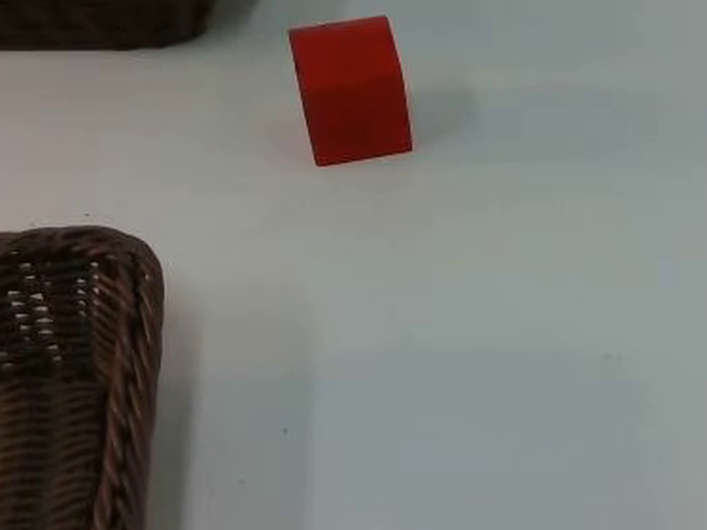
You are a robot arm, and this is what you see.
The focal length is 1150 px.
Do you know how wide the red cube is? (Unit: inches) 1.9
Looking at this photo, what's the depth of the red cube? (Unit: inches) 21.0
